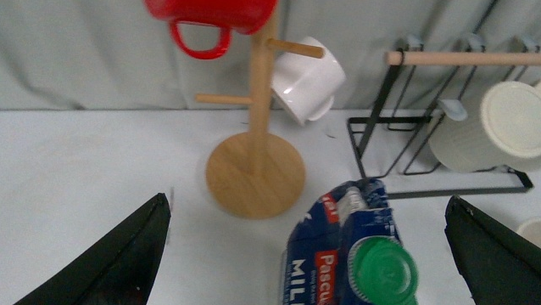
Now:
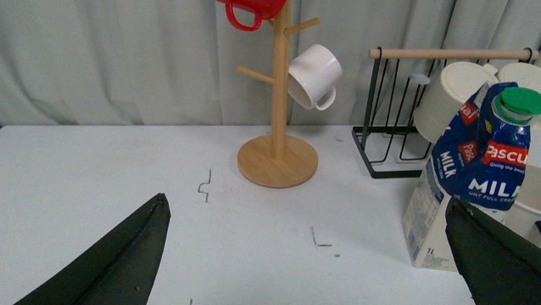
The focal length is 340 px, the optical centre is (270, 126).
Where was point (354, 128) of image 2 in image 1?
[352, 120]
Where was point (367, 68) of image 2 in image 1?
[377, 50]
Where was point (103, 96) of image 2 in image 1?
[20, 83]
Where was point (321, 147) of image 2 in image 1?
[309, 147]
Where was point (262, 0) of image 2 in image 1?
[230, 15]
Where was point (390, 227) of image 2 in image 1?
hidden
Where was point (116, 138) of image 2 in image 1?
[49, 133]
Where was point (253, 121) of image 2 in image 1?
[226, 106]
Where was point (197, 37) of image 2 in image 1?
[139, 15]
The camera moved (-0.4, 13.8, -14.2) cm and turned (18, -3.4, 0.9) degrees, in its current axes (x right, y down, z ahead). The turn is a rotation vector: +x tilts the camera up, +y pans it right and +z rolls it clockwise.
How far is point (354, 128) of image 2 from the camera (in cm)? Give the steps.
Match in image 1: (352, 120)
Lens distortion: small
Corrected for the turn = (352, 120) rotated by (-18, 3.4, -0.9) degrees = (379, 229)
Parallax in y = 229 − 128 = 101 px
Pixels from centre = 229 − 126 = 103 px
Depth = (focal length × move down − pixels from centre × move ahead) / parallax = (340 × 13.8 − 103 × (-14.2)) / 101 = (4692 − (-1462.6)) / 101 = 6154.6 / 101 = 60.9 cm
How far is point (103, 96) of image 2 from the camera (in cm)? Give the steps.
Match in image 1: (20, 83)
Lens distortion: small
Corrected for the turn = (20, 83) rotated by (-18, 3.4, -0.9) degrees = (47, 194)
Parallax in y = 194 − 96 = 98 px
Pixels from centre = 194 − 126 = 68 px
Depth = (focal length × move down − pixels from centre × move ahead) / parallax = (340 × 13.8 − 68 × (-14.2)) / 98 = (4692 − (-965.6)) / 98 = 5657.6 / 98 = 57.7 cm
